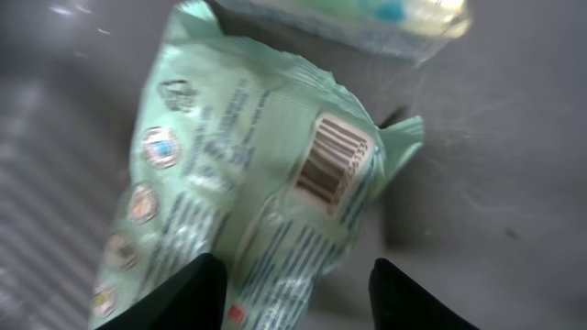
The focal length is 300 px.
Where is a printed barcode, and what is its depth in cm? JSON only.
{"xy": [339, 154], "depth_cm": 8.2}
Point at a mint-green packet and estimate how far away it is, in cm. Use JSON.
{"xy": [266, 159], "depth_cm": 8.3}
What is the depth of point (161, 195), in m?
0.091
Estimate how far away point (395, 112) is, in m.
0.095
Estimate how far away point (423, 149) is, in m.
0.096
